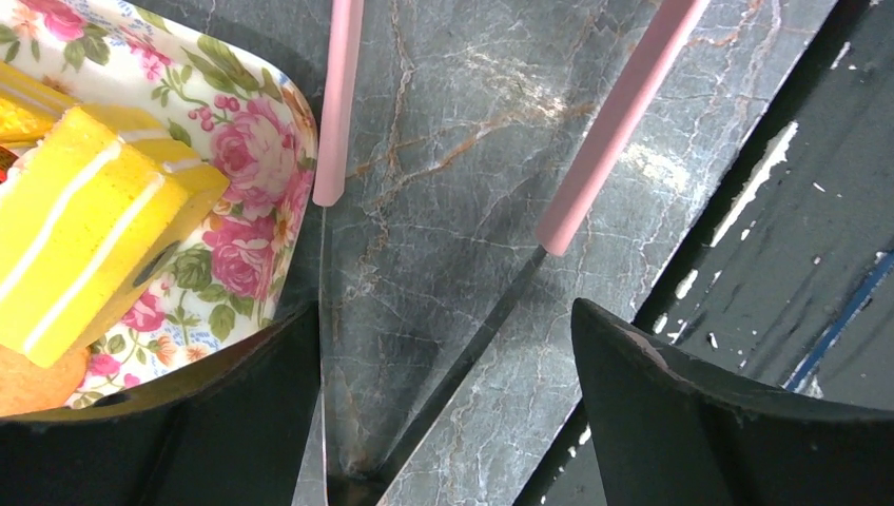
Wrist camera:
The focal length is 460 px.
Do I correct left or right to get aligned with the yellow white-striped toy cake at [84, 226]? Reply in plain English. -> Easy: left.
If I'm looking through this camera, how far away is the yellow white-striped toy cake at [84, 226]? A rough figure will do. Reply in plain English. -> Looks like 112mm.
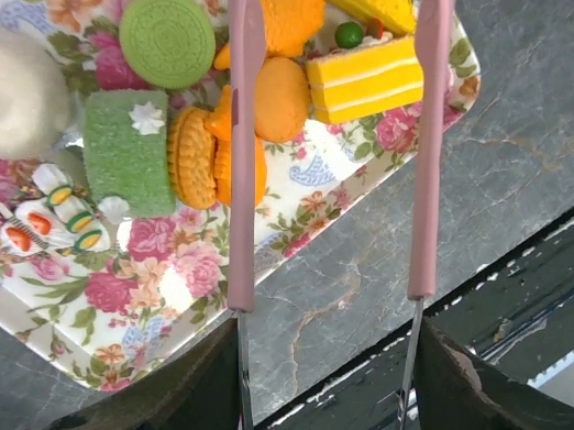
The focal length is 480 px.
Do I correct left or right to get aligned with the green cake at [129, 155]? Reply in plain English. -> Easy: left.
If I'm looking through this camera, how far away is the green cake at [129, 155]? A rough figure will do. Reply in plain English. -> Looks like 204mm.
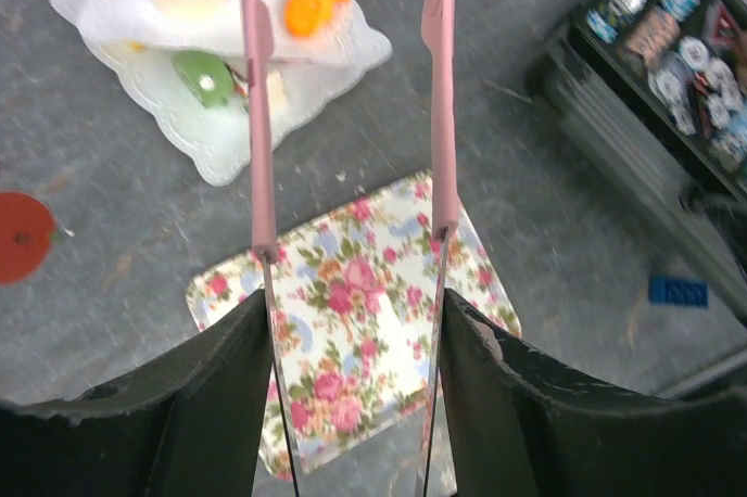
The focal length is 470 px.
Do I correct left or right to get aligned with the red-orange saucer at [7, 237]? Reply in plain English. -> Easy: left.
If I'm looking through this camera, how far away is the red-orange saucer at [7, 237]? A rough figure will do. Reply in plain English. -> Looks like 427mm.
